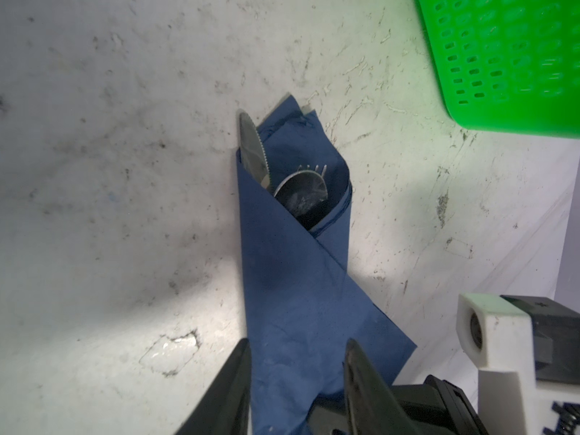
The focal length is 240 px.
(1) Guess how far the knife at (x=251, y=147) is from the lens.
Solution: 11.8cm.
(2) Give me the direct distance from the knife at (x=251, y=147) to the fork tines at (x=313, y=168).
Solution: 3.8cm.
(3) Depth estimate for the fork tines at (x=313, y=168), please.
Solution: 13.8cm.
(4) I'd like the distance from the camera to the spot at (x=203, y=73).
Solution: 10.8cm.
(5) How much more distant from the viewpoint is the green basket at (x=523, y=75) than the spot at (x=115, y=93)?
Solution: 2.9cm.
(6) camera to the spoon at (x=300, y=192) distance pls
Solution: 13.2cm.
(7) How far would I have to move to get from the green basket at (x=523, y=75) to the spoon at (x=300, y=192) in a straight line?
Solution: 13.5cm.
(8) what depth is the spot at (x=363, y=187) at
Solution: 16.0cm.
